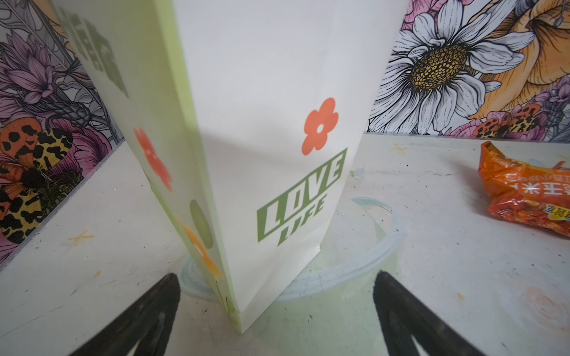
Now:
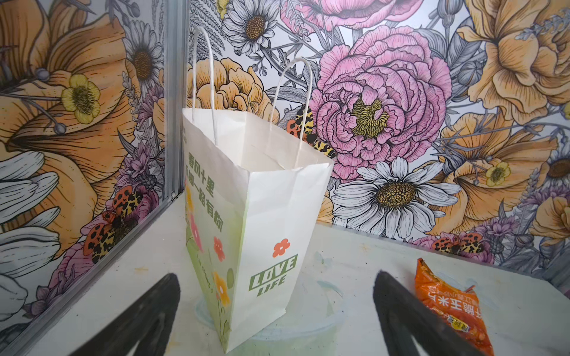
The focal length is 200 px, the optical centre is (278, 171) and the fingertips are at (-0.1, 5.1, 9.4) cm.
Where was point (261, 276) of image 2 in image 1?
[282, 205]
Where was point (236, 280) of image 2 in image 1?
[216, 227]
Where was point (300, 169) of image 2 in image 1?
out of view
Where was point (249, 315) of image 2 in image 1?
[268, 276]
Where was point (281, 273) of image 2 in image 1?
[319, 192]
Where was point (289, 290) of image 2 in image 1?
[328, 218]
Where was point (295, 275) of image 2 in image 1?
[339, 191]
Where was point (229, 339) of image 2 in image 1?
[240, 320]
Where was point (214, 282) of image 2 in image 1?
[186, 236]
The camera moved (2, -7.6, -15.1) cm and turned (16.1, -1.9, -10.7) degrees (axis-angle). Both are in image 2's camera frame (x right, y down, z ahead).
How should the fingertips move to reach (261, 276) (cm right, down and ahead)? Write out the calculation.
Same point in image 1: (282, 205)
Lens distortion: small
Without the rotation = (282, 205) rotated by (-16.1, 1.9, 10.7) degrees = (277, 268)
Shift in x = 277 - 261 = 16 px
Pixels from centre = 277 - 278 = -1 px
Depth = (focal length · move right - pixels from centre · move ahead) / shift = (200 · 2 - (-1) · (-15.1)) / 16 = (400 - 15.1) / 16 = 384.9 / 16 = 24.1 cm
Right of the camera ≈ -2.0 cm
Down from the camera ≈ 11.8 cm
Offset = (right, down, depth) - fingertips = (-2.0, 11.8, 24.1) - (-0.1, 5.1, 9.4) = (-1.9, 6.7, 14.7) cm
Between the fingers? no
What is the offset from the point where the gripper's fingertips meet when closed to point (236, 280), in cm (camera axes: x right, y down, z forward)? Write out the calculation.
Same point in image 1: (216, 227)
Lens distortion: small
Without the rotation = (216, 227) rotated by (-16.1, 1.9, 10.7) degrees = (200, 279)
Shift in x = 200 - 236 = -36 px
Pixels from centre = 200 - 278 = -78 px
Depth = (focal length · move right - pixels from centre · move ahead) / shift = (200 · 2 - (-78) · (-15.1)) / (-36) = (400 - 1177.8) / (-36) = -777.8 / (-36) = 21.6 cm
Right of the camera ≈ -4.5 cm
Down from the camera ≈ 11.0 cm
Offset = (right, down, depth) - fingertips = (-4.5, 11.0, 21.6) - (-0.1, 5.1, 9.4) = (-4.4, 5.9, 12.2) cm
Between the fingers? no
